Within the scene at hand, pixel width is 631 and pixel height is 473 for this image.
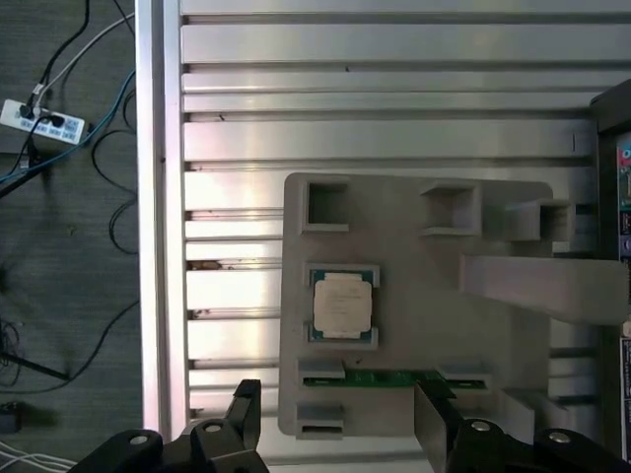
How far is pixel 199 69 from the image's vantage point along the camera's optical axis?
31.5cm

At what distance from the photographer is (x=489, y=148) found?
12.52 inches

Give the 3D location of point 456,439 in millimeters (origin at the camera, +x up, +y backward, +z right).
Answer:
(-53, -104, 38)

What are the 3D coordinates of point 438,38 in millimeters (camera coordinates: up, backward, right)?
(167, -318, 102)

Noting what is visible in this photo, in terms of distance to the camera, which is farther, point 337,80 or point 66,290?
point 66,290

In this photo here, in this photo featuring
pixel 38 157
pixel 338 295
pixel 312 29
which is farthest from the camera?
pixel 38 157

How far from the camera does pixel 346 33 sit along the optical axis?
0.316 metres

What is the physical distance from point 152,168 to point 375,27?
21.4 cm

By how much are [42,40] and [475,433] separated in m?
1.467

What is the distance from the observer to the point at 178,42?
313 mm

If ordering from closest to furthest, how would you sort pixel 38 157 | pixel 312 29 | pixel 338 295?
1. pixel 338 295
2. pixel 312 29
3. pixel 38 157

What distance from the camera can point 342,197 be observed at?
309 millimetres

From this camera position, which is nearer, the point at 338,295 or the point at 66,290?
the point at 338,295

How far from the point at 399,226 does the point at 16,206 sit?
1.235m

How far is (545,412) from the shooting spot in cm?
28.6

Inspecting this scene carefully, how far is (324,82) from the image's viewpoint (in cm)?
31.6

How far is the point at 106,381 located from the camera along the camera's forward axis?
44.39 inches

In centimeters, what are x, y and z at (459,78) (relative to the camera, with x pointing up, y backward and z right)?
(13.5, -31.8, 12.0)

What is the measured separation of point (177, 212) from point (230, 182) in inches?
1.89

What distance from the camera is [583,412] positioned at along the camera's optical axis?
1.049ft

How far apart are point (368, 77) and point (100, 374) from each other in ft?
3.843

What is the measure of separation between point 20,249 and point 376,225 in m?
1.212

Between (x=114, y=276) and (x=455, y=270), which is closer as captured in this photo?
(x=455, y=270)
